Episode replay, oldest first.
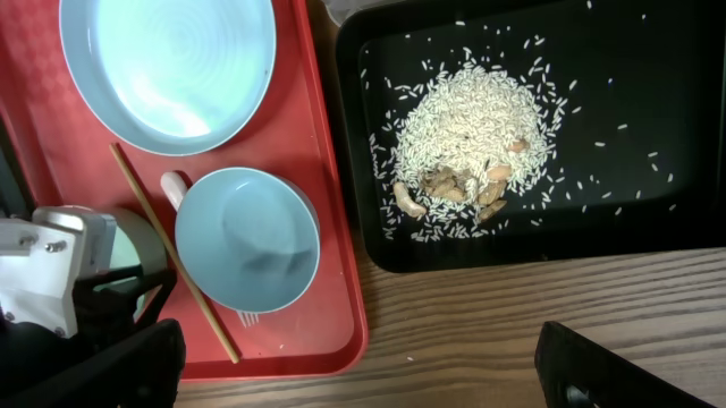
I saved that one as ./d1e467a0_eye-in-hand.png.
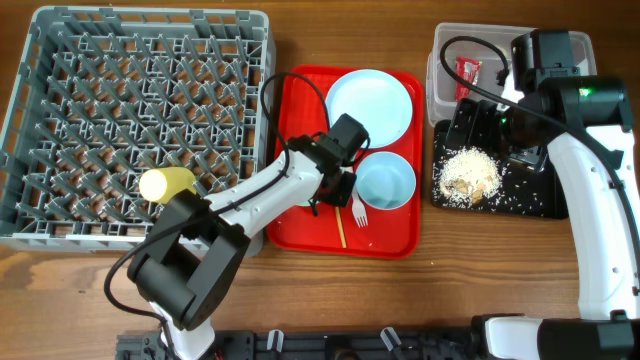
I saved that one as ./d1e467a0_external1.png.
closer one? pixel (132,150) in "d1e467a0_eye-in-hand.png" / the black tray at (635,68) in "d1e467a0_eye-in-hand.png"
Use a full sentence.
Measured from the camera, the closer of pixel (132,150) in "d1e467a0_eye-in-hand.png" and the black tray at (635,68) in "d1e467a0_eye-in-hand.png" is the black tray at (635,68) in "d1e467a0_eye-in-hand.png".
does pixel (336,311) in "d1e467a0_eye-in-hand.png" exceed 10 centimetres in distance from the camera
Yes
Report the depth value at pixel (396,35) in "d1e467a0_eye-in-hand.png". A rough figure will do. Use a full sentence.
The scene depth at pixel (396,35) in "d1e467a0_eye-in-hand.png" is 28 centimetres.
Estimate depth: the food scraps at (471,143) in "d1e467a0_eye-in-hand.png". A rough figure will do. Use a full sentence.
The food scraps at (471,143) in "d1e467a0_eye-in-hand.png" has a depth from the camera of 28 centimetres.
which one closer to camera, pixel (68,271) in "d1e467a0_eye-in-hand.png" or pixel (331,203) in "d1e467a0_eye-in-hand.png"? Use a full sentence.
Checking pixel (68,271) in "d1e467a0_eye-in-hand.png" against pixel (331,203) in "d1e467a0_eye-in-hand.png", the one with less depth is pixel (68,271) in "d1e467a0_eye-in-hand.png".
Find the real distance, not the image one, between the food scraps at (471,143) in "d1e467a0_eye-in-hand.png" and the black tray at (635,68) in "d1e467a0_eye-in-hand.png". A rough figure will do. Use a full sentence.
In the real scene, the food scraps at (471,143) in "d1e467a0_eye-in-hand.png" and the black tray at (635,68) in "d1e467a0_eye-in-hand.png" are separated by 12 centimetres, point to point.
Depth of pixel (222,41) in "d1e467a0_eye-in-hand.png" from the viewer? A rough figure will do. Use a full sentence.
Seen from the camera, pixel (222,41) in "d1e467a0_eye-in-hand.png" lies at a depth of 29 centimetres.
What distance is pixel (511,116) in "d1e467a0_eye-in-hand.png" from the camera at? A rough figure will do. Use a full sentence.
Measured from the camera, pixel (511,116) in "d1e467a0_eye-in-hand.png" is 27 centimetres away.
